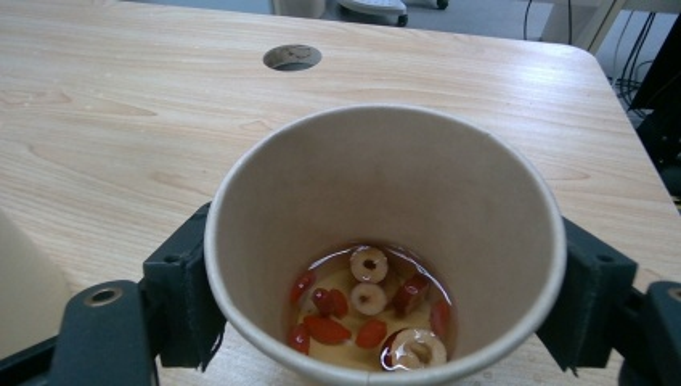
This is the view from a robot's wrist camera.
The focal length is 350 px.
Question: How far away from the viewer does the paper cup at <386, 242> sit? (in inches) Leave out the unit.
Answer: 5.5

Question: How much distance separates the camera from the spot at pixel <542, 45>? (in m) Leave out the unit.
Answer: 0.309

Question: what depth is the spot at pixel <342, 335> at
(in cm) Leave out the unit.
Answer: 11.0

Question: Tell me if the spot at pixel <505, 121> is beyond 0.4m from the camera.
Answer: No.

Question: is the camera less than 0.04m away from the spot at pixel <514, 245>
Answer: No.

